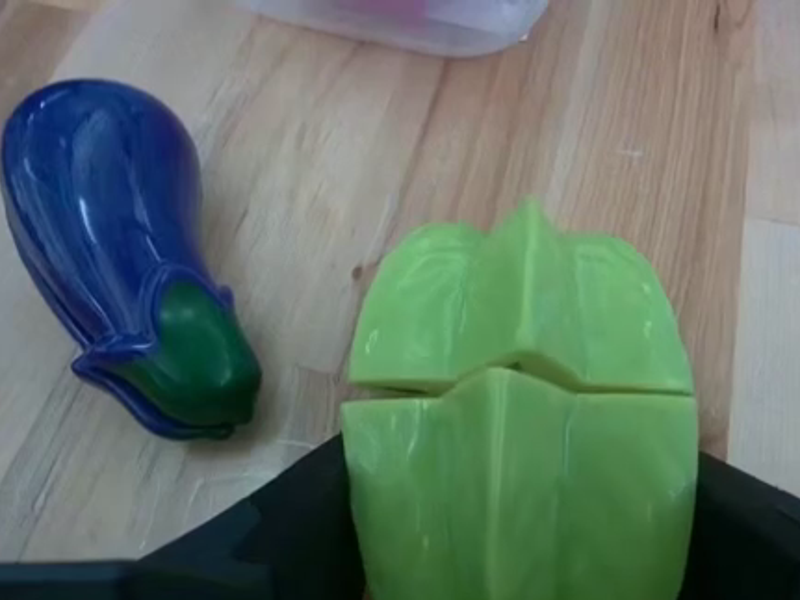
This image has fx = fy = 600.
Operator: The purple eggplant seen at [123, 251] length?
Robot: 2.8 in
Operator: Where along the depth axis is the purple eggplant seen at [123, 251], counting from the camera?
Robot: 4.0 in
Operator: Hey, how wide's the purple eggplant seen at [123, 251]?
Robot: 1.1 in
